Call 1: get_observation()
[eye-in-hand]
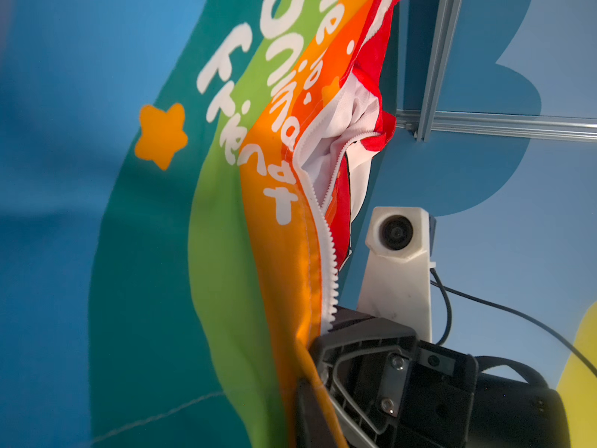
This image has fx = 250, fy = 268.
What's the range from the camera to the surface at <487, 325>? It's about 60.6 cm away.
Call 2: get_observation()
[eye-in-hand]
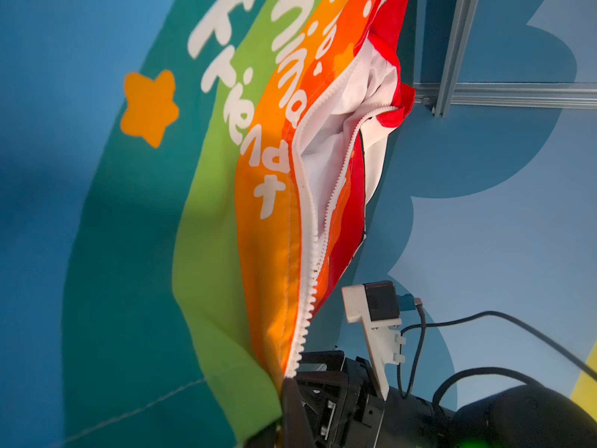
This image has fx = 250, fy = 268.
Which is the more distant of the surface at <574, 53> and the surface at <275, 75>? The surface at <574, 53> sits farther back.
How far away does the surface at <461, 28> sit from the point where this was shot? About 46.6 cm from the camera.
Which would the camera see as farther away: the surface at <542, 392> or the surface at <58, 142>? The surface at <542, 392> is deeper.
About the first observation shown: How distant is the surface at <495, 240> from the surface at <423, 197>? Best guess: 17.9 cm.
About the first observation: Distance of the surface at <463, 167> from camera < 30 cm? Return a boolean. false
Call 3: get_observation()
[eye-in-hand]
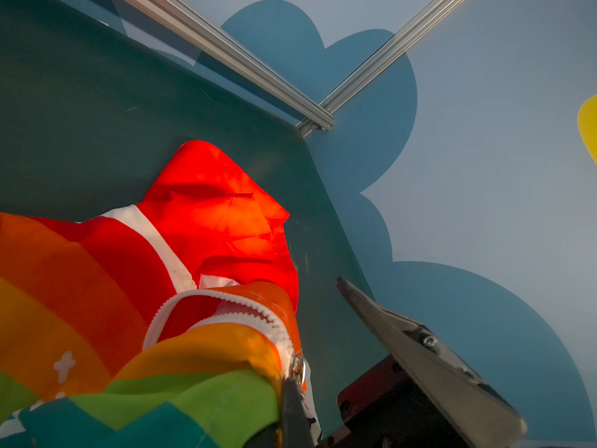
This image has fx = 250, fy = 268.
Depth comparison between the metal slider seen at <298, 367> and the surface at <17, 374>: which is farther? That would be the surface at <17, 374>.
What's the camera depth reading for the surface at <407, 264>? Close to 68.1 cm.
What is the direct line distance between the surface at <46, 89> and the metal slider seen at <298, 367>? Around 32.5 cm.
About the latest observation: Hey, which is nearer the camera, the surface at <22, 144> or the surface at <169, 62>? Should be the surface at <22, 144>.
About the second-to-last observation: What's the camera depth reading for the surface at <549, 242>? 57.8 cm or so.
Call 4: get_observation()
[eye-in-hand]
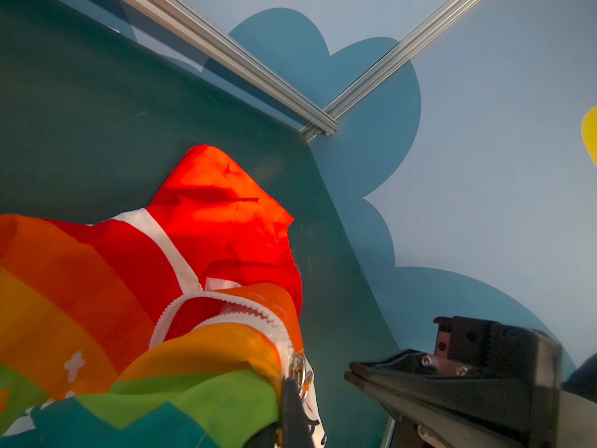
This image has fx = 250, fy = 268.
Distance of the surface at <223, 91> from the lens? I'd say 48.4 cm.
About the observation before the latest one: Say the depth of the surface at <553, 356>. Looks like 57.0 cm.
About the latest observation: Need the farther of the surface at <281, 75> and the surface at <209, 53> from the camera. The surface at <281, 75>, by depth.
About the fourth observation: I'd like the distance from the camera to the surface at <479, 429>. Roughly 11.9 cm from the viewpoint.
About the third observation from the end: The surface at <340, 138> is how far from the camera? Close to 26.0 cm.
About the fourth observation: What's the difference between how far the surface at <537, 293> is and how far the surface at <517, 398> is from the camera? Around 44.9 cm, I think.
